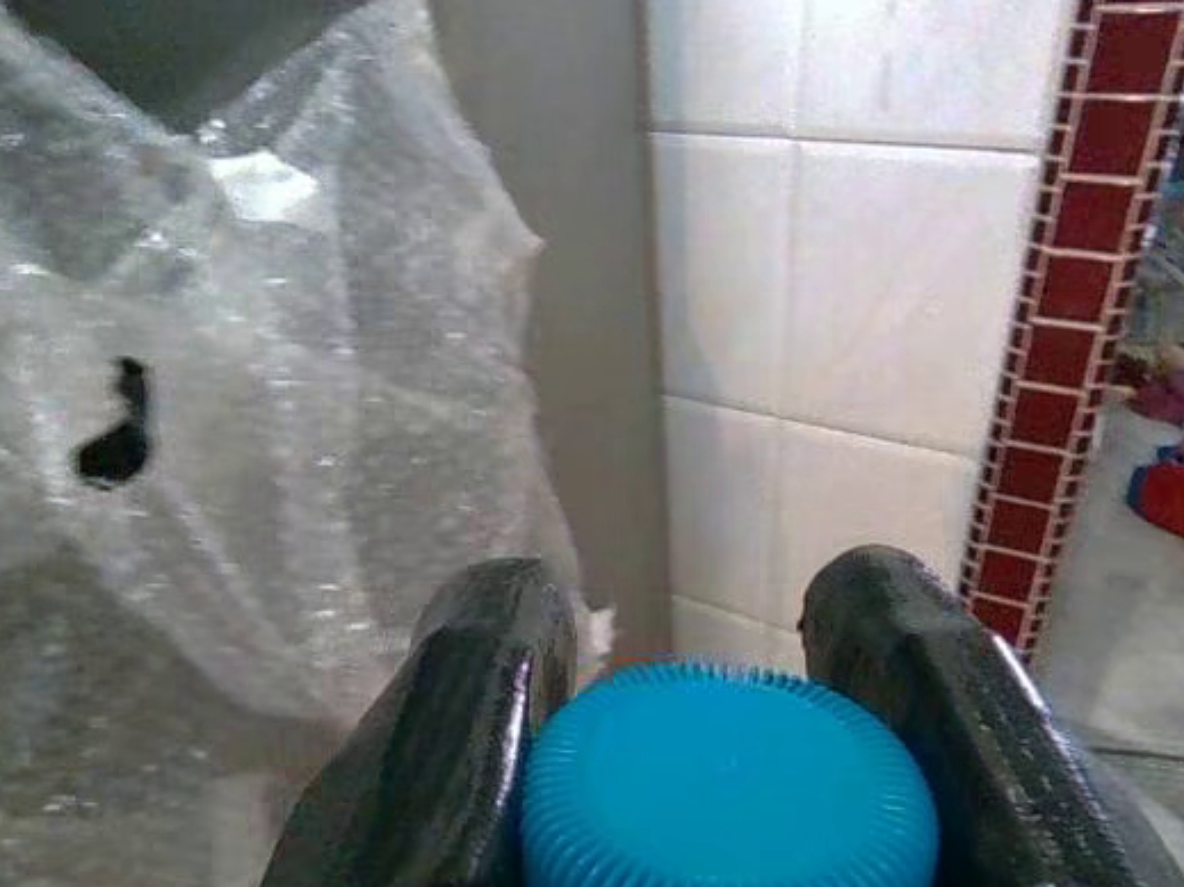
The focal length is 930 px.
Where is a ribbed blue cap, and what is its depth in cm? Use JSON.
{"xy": [733, 826], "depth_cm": 6.2}
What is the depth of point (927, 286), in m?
0.69
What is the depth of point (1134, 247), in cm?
60.4
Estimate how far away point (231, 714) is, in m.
0.37
